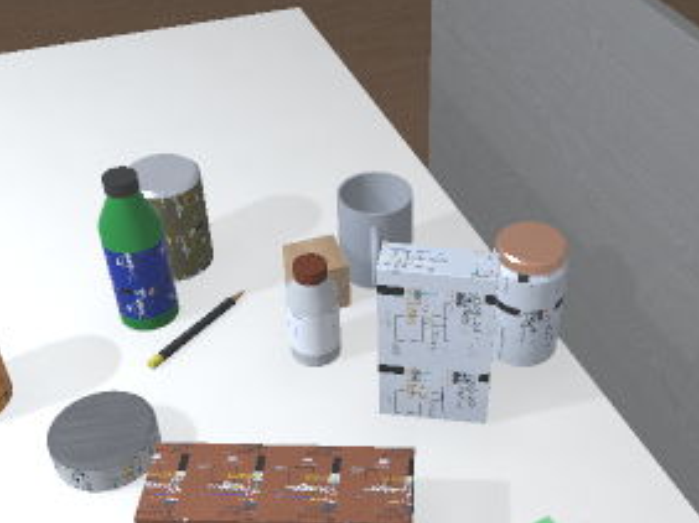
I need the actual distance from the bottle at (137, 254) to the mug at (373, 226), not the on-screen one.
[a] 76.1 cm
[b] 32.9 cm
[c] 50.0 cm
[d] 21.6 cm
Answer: [d]
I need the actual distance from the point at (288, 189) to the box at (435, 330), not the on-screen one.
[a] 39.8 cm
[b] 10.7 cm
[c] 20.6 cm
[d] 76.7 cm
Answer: [a]
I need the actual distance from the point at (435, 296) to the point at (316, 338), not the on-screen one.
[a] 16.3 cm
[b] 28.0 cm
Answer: [a]
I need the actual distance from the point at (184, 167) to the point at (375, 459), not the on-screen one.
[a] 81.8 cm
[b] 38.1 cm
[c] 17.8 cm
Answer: [b]
